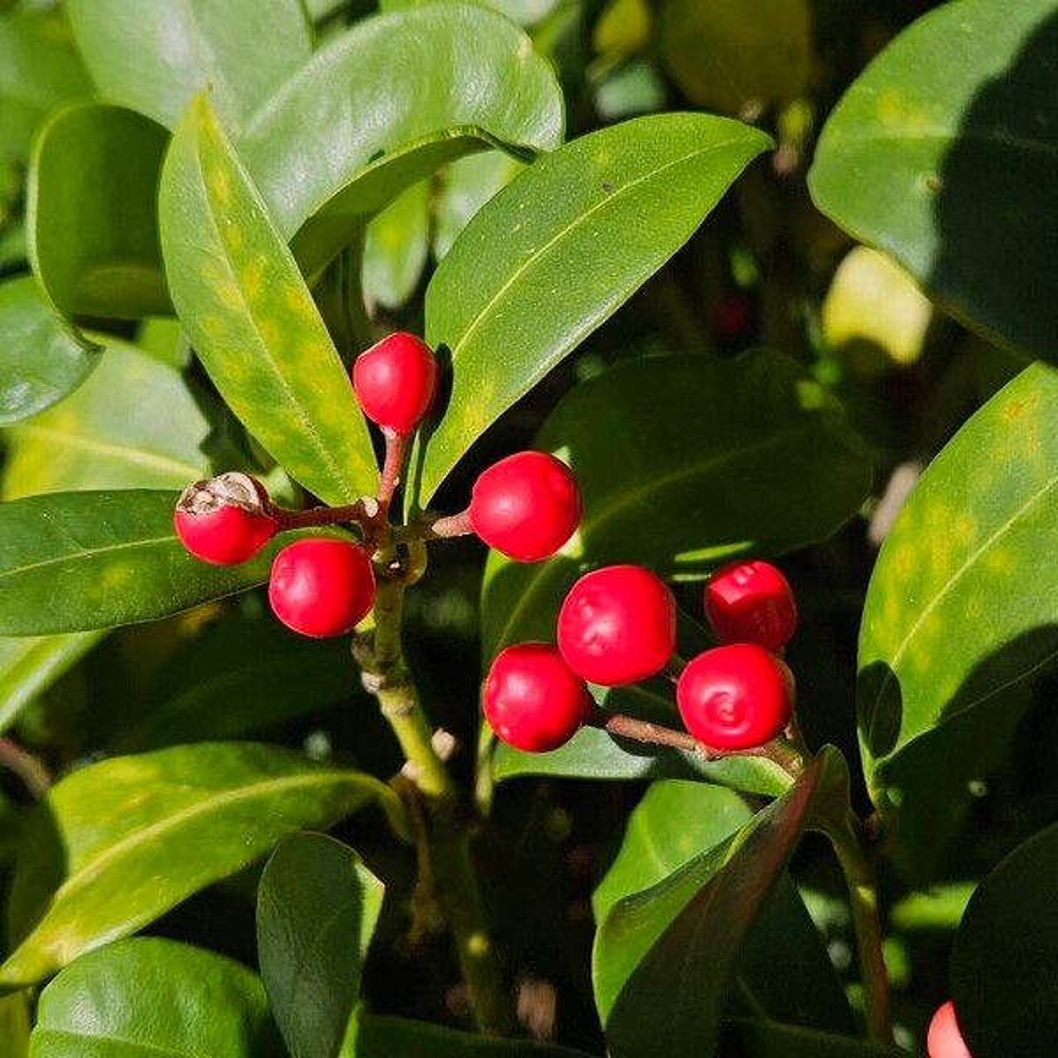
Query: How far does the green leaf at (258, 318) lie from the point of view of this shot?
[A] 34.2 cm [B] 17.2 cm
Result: B
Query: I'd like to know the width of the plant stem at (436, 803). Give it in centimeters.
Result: 0.3 cm
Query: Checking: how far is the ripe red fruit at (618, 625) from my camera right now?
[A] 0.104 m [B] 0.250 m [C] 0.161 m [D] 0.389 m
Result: C
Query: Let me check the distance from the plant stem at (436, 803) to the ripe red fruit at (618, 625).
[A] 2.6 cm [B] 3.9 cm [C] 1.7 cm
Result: B
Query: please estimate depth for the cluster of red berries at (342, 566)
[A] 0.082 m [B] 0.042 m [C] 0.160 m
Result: C
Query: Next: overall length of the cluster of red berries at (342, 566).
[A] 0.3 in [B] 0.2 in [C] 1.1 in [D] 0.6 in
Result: C
